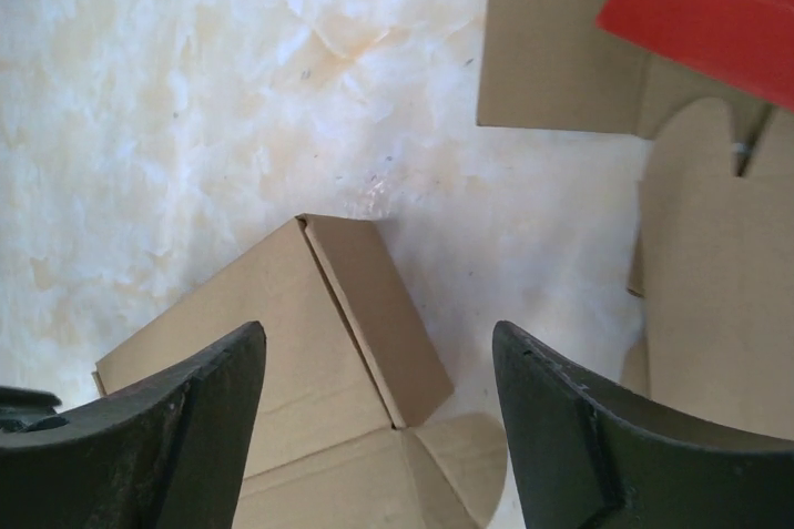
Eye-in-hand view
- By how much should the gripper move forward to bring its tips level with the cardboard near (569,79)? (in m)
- approximately 0.088 m
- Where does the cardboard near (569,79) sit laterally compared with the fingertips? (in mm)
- 71 mm right
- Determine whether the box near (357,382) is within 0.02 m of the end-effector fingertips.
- no
